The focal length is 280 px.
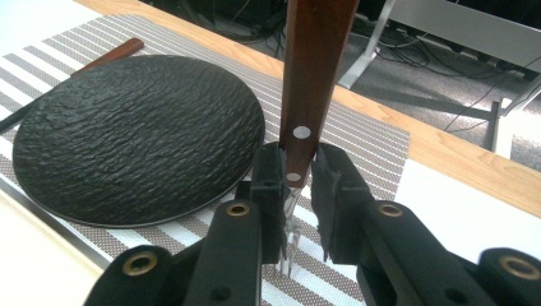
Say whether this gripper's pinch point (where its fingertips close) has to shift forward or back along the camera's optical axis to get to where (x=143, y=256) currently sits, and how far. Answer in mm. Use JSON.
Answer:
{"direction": "back", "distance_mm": 56}

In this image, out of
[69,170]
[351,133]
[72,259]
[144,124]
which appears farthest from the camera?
[351,133]

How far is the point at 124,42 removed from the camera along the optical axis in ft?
1.195

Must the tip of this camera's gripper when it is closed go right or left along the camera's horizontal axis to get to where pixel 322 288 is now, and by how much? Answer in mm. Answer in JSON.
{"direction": "right", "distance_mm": 29}

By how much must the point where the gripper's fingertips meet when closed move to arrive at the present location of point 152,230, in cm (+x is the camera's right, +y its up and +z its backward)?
(-9.9, -5.3, -10.0)

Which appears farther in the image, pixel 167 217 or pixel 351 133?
pixel 351 133

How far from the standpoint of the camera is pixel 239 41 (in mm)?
1554

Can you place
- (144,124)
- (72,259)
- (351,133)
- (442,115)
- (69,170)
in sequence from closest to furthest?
(72,259)
(69,170)
(144,124)
(351,133)
(442,115)

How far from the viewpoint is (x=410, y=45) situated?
173.2 cm

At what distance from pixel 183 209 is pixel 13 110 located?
0.218 metres

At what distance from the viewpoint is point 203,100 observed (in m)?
0.291

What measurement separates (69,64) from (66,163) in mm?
165

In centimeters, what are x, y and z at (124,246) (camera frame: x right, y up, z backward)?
(-10.6, -6.9, -20.1)

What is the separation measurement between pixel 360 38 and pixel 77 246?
1868 millimetres

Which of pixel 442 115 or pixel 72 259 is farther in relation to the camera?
pixel 442 115

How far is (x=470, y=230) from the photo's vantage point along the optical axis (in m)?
0.244

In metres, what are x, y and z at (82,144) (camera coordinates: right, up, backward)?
(-0.165, 0.007, -0.243)

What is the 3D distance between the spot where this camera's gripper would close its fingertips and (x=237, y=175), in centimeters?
11.9

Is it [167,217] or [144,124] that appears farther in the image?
[144,124]

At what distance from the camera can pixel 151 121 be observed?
0.271 metres

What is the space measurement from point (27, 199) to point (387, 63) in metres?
1.715

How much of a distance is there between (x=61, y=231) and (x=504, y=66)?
7.222 ft

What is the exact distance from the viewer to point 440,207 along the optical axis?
0.839 ft

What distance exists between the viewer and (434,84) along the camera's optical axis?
4.946 ft

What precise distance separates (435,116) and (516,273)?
1508 millimetres

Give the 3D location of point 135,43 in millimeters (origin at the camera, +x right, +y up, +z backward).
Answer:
(-170, 138, -349)

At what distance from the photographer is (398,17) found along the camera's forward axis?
1.388 meters
